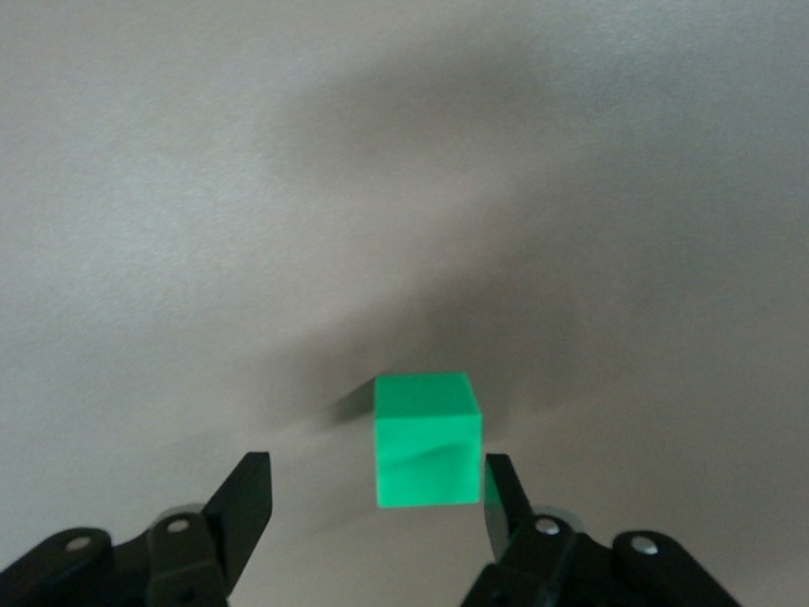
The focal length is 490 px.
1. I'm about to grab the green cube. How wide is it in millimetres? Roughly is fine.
33 mm.
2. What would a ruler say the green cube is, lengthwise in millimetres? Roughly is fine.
47 mm.
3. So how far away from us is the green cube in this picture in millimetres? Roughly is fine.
154 mm.
